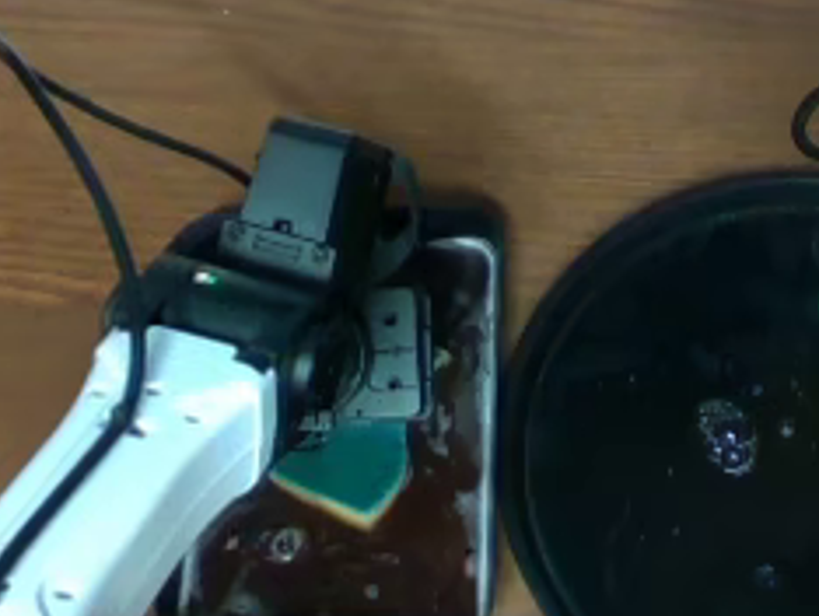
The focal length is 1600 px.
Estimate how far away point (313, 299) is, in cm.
61.9
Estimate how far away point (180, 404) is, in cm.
55.6
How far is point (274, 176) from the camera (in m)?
0.663
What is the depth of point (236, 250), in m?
0.664
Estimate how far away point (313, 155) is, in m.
0.661
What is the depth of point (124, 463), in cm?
52.6
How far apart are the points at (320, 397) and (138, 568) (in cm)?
13.7
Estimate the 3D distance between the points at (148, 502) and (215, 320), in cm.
9.9
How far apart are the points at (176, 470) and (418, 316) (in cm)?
26.2
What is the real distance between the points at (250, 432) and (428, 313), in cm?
24.0
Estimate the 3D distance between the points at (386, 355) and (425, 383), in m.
0.029
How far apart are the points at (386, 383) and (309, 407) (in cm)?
16.1
